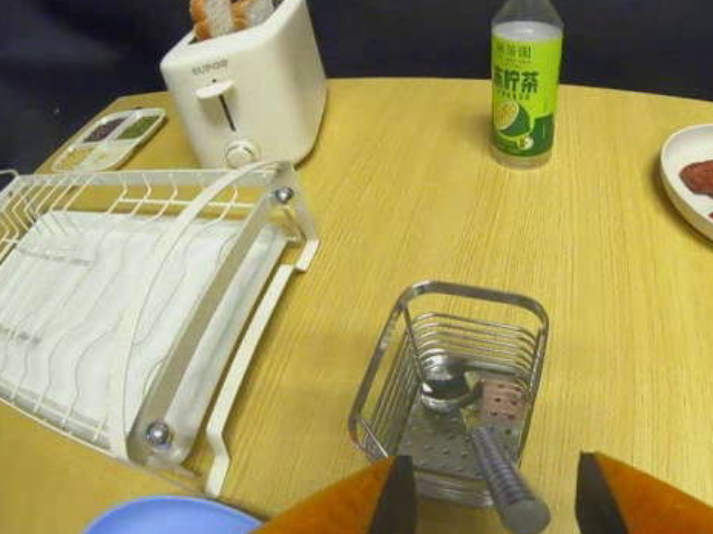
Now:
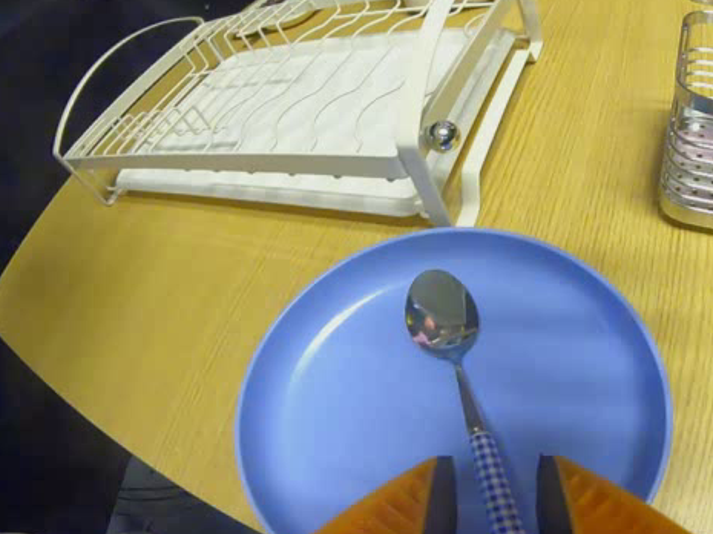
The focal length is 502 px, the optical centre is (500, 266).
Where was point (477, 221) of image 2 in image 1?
[225, 475]
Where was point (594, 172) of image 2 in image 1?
[333, 424]
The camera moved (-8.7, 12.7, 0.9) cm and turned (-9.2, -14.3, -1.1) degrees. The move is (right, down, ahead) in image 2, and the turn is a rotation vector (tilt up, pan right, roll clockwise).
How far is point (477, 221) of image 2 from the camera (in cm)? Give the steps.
In image 1: (225, 475)
Lens distortion: too large to triangulate
Estimated depth ≈ 29.6 cm
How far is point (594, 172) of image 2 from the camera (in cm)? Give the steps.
In image 1: (333, 424)
Lens distortion: too large to triangulate
Estimated depth ≈ 30.1 cm
